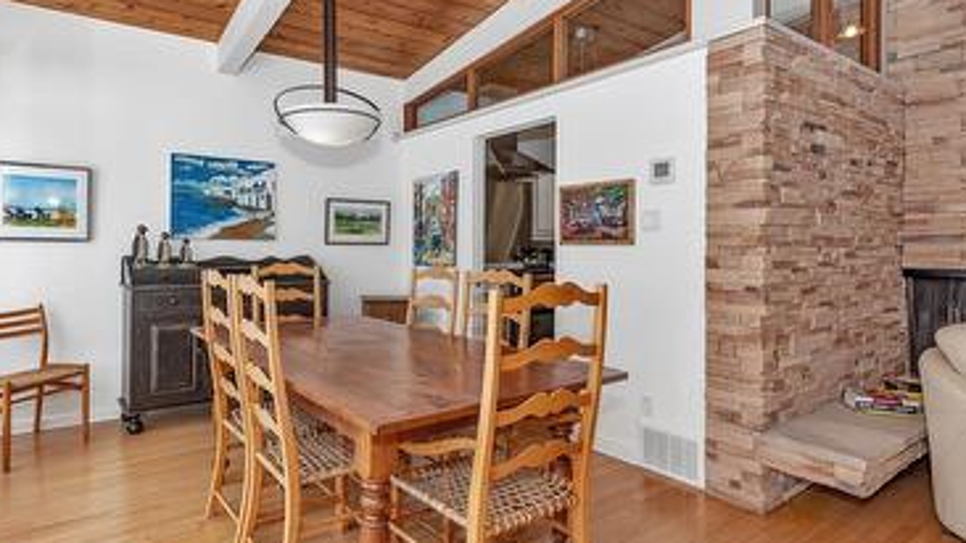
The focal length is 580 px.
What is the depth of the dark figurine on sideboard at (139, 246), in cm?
391.4
